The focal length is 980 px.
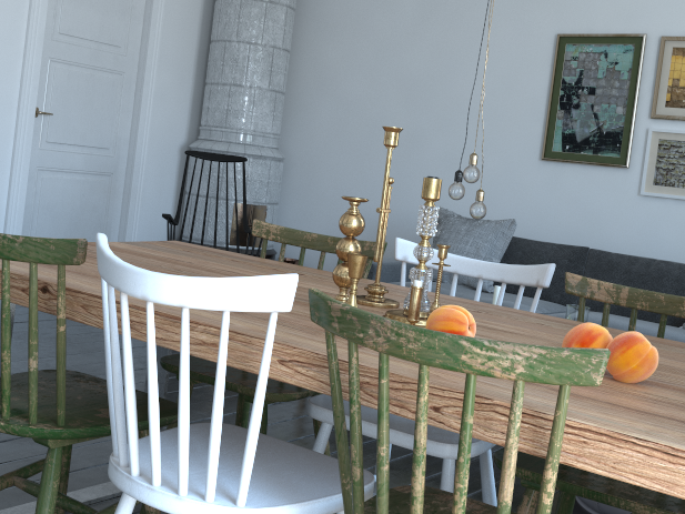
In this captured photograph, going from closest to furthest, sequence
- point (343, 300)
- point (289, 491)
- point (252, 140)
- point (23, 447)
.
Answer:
point (289, 491) < point (343, 300) < point (23, 447) < point (252, 140)

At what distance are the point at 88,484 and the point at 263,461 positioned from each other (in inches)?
46.9

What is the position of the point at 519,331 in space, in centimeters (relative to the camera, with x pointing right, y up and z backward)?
(38, -16, -214)

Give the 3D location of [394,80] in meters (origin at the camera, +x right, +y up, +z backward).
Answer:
(0.37, 1.26, -6.95)

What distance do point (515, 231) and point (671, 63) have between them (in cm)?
141

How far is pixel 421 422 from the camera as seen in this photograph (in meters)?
1.38

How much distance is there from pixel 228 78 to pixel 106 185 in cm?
117

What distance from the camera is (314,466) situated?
190 centimetres

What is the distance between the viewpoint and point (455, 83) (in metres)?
6.69

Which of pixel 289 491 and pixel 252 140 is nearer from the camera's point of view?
pixel 289 491

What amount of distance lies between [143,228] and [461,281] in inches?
98.4

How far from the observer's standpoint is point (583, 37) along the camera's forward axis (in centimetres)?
619

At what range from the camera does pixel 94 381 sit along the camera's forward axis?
7.57ft

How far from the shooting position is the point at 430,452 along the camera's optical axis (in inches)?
86.9

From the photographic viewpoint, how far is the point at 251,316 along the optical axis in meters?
1.85

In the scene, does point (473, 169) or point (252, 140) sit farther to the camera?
point (252, 140)

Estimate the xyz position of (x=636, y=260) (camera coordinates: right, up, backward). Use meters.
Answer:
(1.67, -0.01, -5.69)

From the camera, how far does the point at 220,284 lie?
1527 millimetres

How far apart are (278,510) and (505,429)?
0.46 m

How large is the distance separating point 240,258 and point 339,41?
465cm

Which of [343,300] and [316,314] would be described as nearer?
[316,314]

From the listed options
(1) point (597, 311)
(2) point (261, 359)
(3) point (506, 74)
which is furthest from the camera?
(3) point (506, 74)

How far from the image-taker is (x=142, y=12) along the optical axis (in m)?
6.81
